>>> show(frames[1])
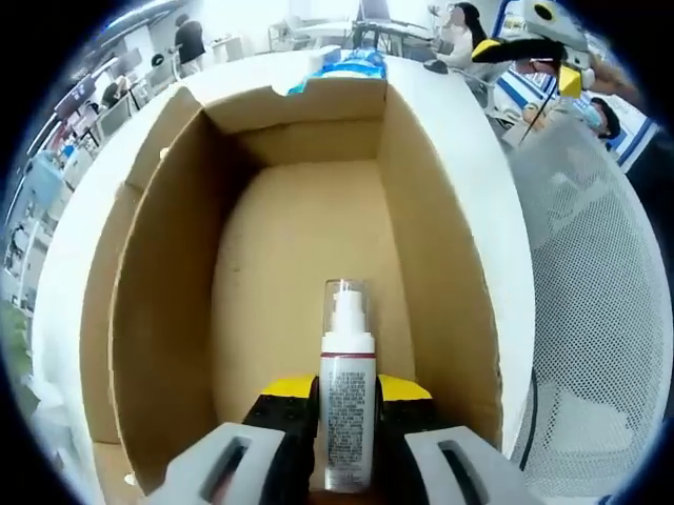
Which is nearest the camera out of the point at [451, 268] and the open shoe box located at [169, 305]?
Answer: point at [451, 268]
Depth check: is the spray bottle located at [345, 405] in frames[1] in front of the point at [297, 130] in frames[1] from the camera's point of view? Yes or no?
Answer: yes
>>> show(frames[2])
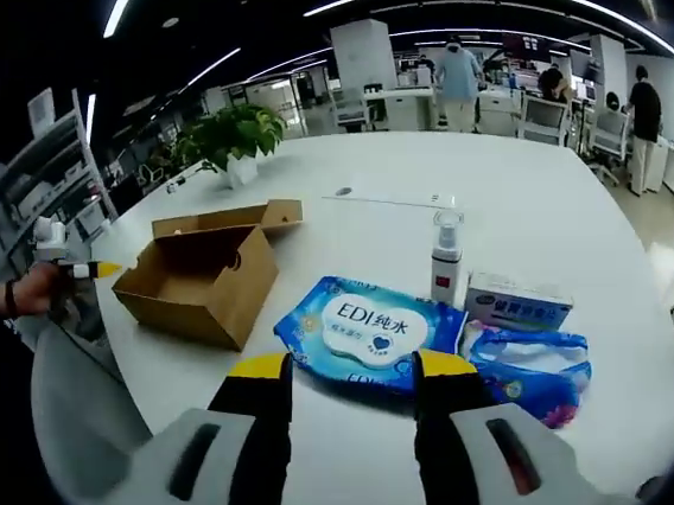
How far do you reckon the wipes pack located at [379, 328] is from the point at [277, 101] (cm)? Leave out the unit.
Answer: 658.4
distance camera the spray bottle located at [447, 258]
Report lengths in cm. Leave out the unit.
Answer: 21.8
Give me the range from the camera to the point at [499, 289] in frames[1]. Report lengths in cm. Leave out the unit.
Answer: 16.4
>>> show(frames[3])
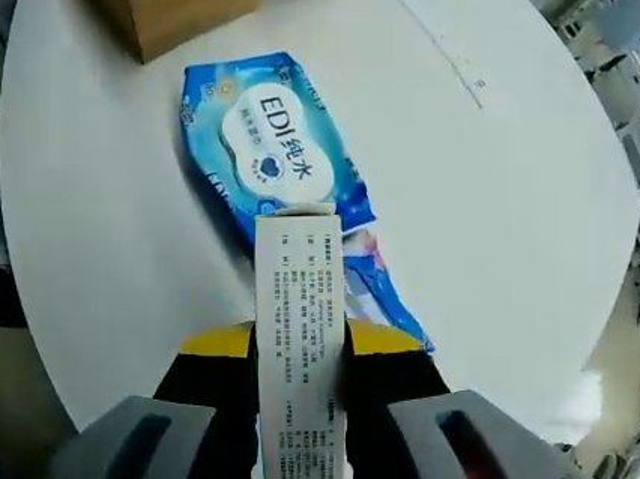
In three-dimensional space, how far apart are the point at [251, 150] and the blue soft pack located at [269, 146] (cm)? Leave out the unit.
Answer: 1.5
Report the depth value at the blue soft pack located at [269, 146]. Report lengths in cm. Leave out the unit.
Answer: 23.0
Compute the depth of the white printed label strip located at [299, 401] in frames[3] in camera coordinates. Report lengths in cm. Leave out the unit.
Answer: 9.4
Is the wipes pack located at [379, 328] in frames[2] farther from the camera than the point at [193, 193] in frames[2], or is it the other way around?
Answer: point at [193, 193] in frames[2]
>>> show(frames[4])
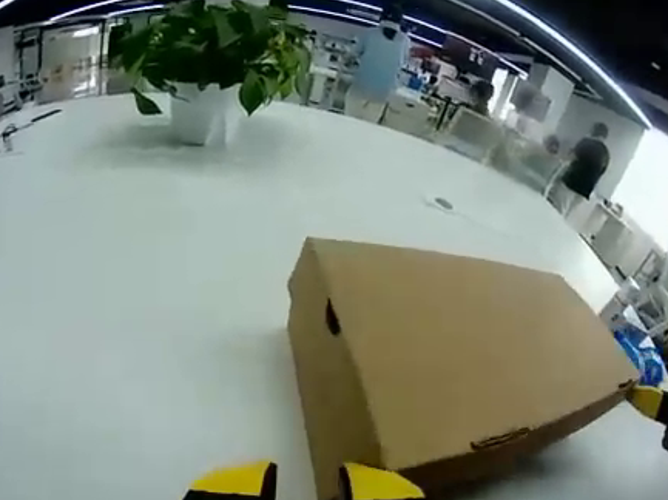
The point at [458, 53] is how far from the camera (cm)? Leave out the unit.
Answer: 253.1
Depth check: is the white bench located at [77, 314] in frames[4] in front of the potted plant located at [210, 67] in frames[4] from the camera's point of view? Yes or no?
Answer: yes
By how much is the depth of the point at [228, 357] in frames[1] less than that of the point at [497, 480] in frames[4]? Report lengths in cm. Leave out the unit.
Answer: 5.5
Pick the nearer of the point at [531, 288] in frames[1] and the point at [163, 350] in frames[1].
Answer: point at [163, 350] in frames[1]
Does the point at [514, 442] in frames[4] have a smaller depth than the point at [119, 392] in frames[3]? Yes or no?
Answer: yes
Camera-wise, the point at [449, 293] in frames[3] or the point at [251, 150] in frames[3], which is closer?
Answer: point at [251, 150] in frames[3]
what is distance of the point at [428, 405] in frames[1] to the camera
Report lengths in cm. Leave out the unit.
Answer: 7.3
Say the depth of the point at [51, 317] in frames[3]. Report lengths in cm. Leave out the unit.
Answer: 19.1
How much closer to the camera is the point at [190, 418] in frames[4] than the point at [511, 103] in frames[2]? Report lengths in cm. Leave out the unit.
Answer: 164.2
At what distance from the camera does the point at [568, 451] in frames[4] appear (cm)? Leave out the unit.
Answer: 22.6
